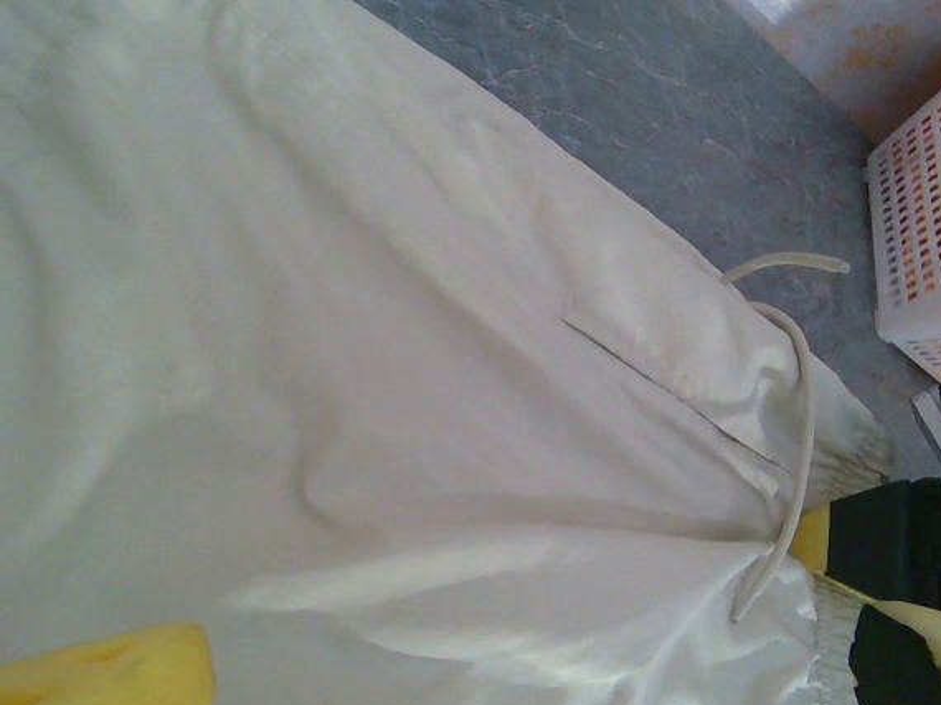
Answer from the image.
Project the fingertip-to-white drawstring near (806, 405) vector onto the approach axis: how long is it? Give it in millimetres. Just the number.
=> 236
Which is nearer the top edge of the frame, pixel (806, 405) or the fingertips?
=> pixel (806, 405)
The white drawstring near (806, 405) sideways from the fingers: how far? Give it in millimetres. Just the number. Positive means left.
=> -145
